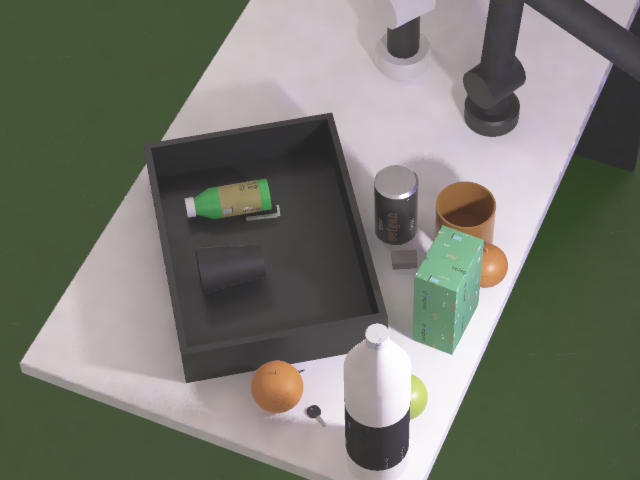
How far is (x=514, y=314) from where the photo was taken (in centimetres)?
340.3

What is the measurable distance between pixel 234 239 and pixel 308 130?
0.21 metres

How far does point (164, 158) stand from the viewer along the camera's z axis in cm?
269.4

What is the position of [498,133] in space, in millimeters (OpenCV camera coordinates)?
(285, -170, 2751)

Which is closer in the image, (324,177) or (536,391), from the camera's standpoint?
(324,177)

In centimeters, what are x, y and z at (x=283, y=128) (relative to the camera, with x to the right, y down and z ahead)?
(-5.7, -17.5, 269.4)

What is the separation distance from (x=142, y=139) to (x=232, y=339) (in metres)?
1.25

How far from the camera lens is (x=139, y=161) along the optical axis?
3665 millimetres

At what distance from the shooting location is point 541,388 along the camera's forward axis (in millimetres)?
3298

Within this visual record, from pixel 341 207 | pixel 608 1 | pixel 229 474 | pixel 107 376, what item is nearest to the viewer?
pixel 107 376

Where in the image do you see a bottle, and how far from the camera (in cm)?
[230,200], 263.9 cm

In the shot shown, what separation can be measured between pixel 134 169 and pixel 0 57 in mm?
463

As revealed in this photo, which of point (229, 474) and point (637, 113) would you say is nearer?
point (229, 474)

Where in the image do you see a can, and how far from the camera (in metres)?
(396,204), 2.550 metres

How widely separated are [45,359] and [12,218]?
1.10 m

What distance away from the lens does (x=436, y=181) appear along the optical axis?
106.69 inches

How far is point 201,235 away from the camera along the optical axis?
104.48 inches

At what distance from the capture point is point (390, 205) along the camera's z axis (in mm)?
2554

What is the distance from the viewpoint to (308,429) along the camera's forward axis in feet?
8.02
